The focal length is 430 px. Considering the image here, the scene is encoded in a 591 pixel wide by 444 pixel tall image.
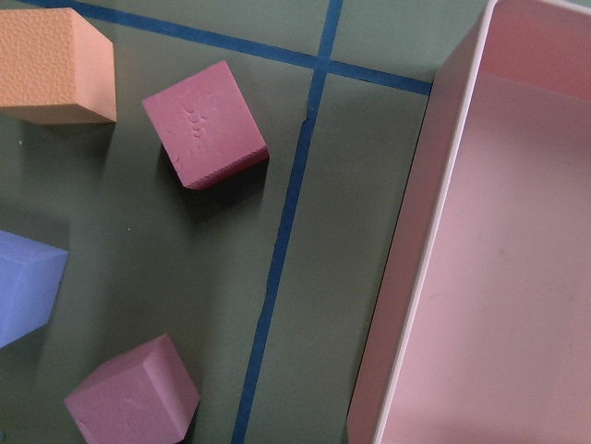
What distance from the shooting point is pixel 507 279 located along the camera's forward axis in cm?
34.3

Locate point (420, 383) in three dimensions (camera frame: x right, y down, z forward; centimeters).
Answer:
(10.0, 13.2, 34.6)

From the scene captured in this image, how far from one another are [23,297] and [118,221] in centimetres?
8.3

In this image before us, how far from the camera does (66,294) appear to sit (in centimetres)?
33.8

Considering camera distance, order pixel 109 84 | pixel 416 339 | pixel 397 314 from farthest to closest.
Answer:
pixel 416 339, pixel 109 84, pixel 397 314

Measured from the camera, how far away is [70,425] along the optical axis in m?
0.344

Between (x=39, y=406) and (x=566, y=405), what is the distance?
430mm

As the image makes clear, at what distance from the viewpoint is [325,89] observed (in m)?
0.333

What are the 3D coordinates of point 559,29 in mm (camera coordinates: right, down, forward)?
(157, -114, 254)

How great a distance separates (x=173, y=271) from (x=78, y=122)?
134 mm

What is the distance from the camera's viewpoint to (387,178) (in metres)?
0.337

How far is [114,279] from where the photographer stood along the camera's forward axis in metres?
0.338

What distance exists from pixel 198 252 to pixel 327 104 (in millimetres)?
154

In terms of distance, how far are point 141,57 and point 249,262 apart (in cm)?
17.9

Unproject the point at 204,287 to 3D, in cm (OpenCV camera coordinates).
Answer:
(-7.3, 5.3, 34.0)

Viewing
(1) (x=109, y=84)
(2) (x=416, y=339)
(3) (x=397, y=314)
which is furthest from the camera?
(2) (x=416, y=339)

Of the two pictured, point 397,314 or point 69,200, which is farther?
point 69,200

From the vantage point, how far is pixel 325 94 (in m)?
0.333

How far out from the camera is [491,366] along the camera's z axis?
0.346 metres

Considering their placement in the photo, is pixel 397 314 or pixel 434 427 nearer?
pixel 397 314

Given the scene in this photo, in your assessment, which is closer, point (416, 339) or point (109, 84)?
point (109, 84)

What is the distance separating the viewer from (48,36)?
269 millimetres

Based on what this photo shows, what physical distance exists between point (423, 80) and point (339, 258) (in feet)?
0.507
